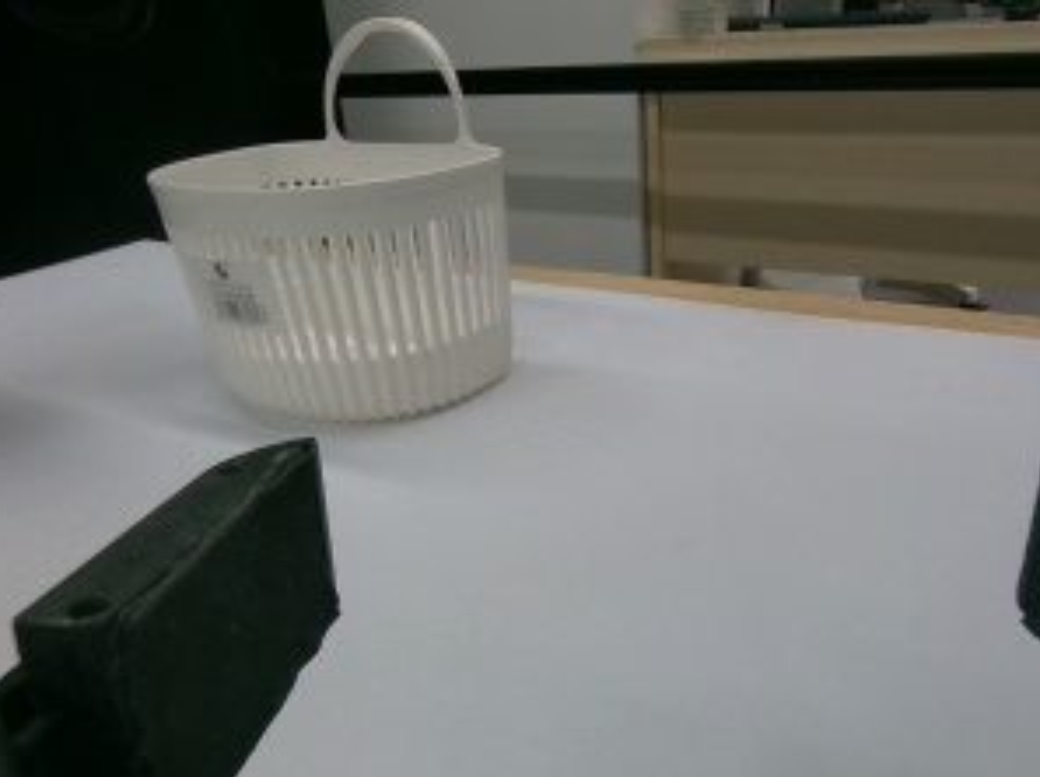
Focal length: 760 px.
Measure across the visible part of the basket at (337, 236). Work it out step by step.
Actual span: about 13.8 cm
Edge pixels: (194, 293), (502, 176)
Span in pixels = sqrt((502 - 194)^2 + (293 - 176)^2) = 329 px
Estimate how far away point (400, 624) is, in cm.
21.5
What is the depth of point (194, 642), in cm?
6.5
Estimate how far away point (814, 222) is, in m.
1.422
